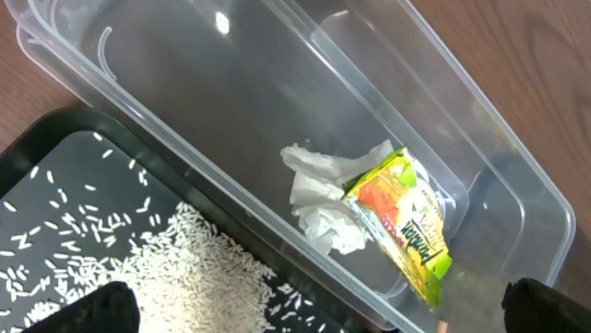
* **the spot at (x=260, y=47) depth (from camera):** 28.2 cm.
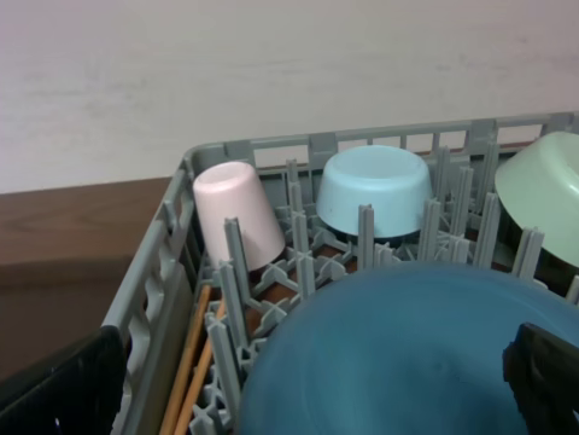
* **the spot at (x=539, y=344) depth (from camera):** 8.1 cm.
